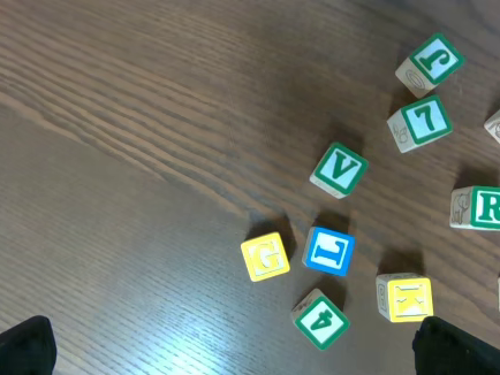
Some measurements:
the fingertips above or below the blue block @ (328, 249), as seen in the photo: below
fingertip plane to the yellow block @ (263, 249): 16.4 centimetres
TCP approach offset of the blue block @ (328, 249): 16.0 centimetres
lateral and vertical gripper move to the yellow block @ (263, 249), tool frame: right: 2.4 centimetres / down: 7.7 centimetres
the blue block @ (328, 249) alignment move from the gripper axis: right: 7.2 centimetres / down: 7.4 centimetres
